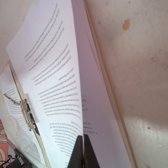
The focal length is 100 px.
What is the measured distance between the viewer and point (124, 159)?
0.124m

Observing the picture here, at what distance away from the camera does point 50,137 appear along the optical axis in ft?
0.740

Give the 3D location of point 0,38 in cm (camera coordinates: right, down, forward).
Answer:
(-23.0, -11.8, 27.2)

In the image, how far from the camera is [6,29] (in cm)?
23.6

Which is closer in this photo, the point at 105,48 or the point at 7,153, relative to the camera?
the point at 105,48

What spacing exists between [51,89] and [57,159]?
171mm

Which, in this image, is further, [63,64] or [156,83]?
[63,64]

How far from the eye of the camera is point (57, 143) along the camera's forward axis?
0.709ft

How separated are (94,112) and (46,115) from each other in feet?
0.405

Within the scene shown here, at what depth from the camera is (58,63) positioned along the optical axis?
0.144 m

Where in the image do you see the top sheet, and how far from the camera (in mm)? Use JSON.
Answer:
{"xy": [55, 87], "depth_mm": 163}

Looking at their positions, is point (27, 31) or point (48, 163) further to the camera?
point (48, 163)

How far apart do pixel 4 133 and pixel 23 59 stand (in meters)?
0.732

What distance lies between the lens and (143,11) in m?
0.078

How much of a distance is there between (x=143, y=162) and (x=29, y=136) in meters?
0.334

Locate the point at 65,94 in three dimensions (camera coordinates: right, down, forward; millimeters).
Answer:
(-29, 15, 152)

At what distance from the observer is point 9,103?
14.99 inches

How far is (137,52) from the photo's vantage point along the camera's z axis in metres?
0.088
